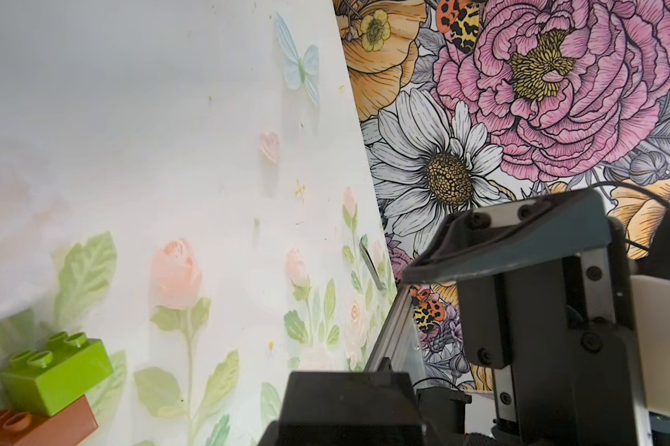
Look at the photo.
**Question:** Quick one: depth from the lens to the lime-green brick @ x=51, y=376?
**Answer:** 16.8 cm

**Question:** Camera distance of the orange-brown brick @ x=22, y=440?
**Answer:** 15.7 cm

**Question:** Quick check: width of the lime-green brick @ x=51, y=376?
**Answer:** 2.8 cm

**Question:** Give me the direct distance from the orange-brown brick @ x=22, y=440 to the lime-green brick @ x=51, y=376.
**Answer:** 2.5 cm

